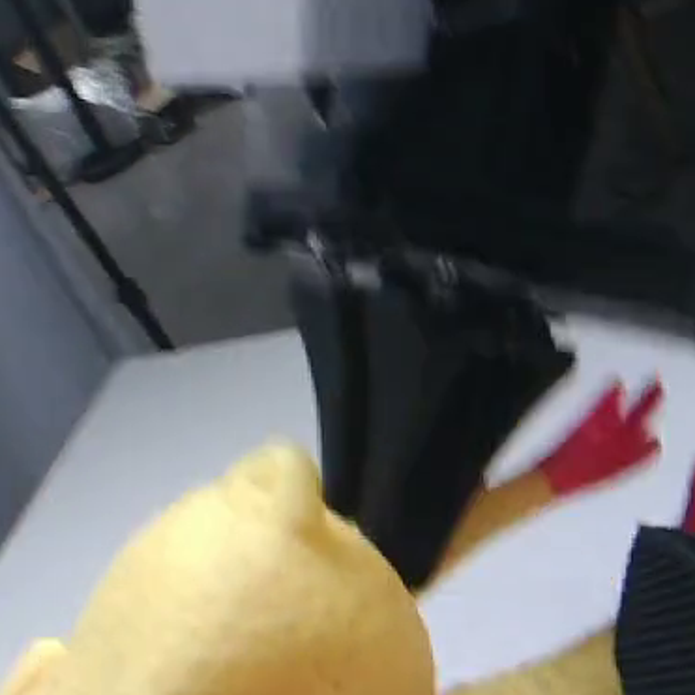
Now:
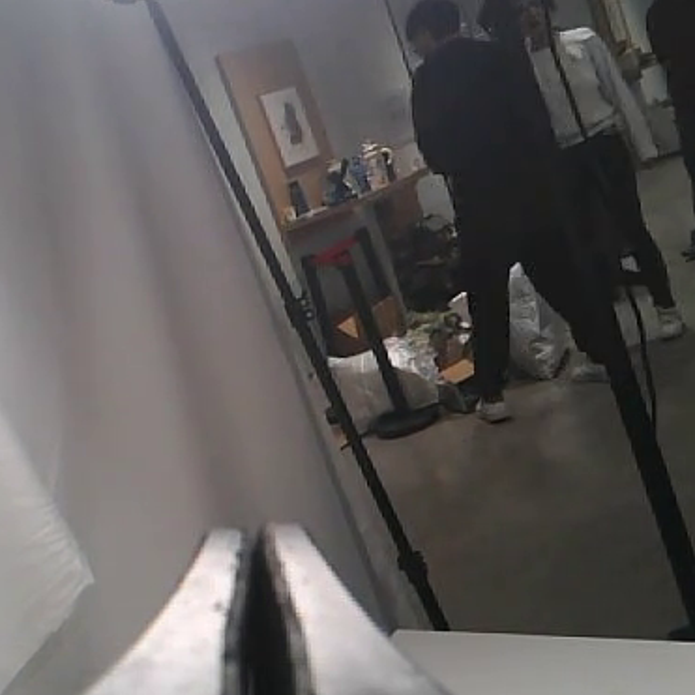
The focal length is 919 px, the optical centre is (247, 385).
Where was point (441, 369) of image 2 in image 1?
[136, 99]
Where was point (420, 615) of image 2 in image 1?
[143, 339]
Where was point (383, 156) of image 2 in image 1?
out of view
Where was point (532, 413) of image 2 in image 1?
[233, 133]
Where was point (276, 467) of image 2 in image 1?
out of view
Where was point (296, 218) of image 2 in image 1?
out of view
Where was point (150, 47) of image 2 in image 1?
out of view
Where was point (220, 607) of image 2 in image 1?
moved
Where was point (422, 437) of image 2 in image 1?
[128, 175]
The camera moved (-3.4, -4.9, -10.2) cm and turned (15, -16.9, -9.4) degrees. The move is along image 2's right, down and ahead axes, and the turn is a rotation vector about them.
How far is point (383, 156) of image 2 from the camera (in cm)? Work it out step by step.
Same point in image 1: out of view, so can't triangulate
Estimated depth ≈ 468.6 cm
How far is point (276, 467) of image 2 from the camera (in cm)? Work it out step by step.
Same point in image 1: out of view, so can't triangulate
Estimated depth ≈ 112.4 cm
